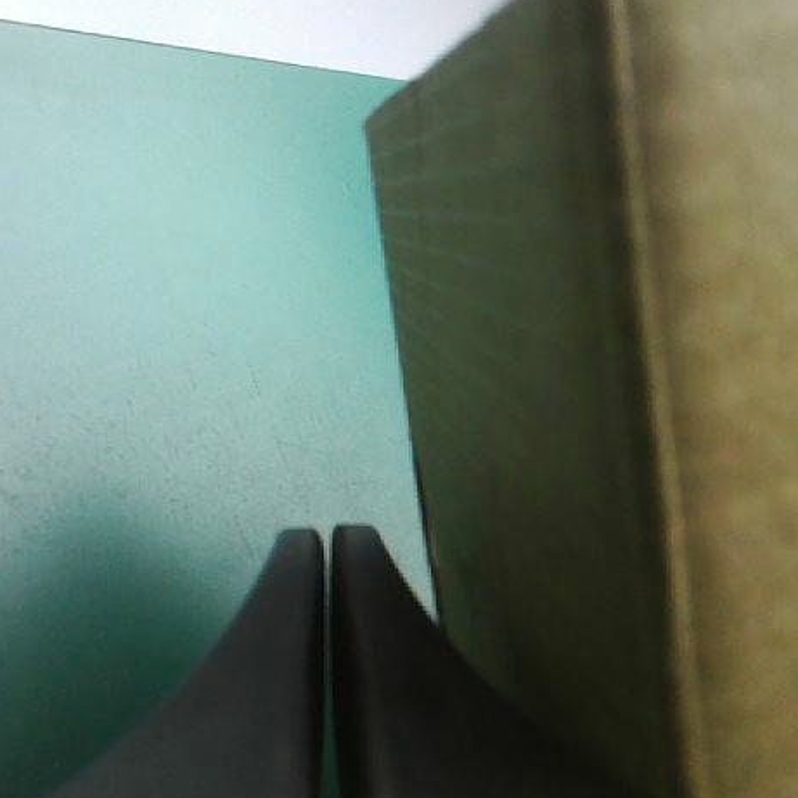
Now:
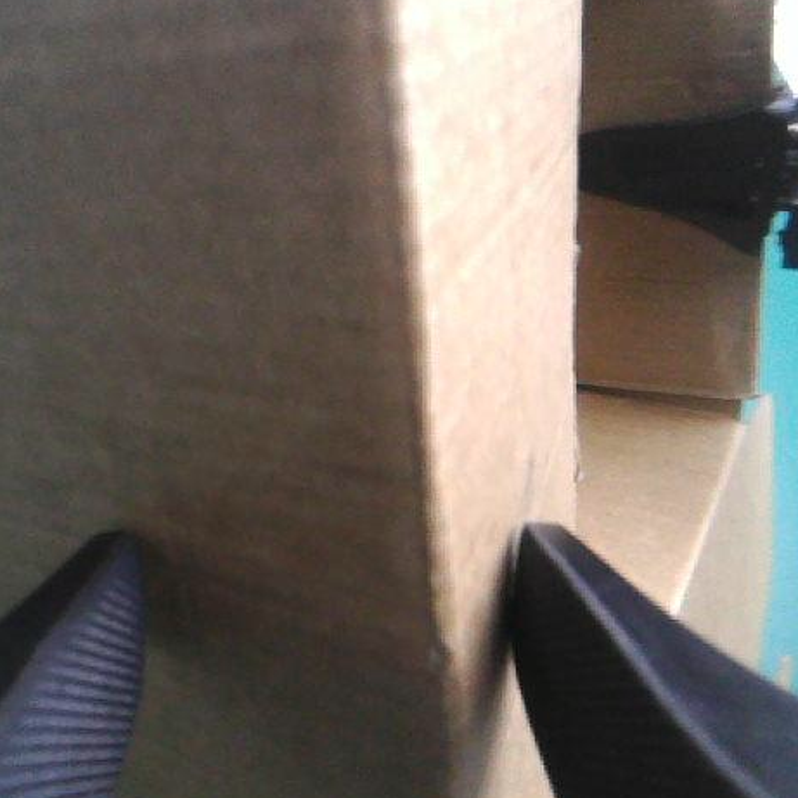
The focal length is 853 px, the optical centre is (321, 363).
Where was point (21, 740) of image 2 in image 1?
on the gripper
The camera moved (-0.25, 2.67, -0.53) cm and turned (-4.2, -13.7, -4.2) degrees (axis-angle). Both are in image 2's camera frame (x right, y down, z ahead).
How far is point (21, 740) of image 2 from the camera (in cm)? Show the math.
Same point in image 1: it moves with the camera, so can't triangulate
Depth by eye ≈ 7.6 cm
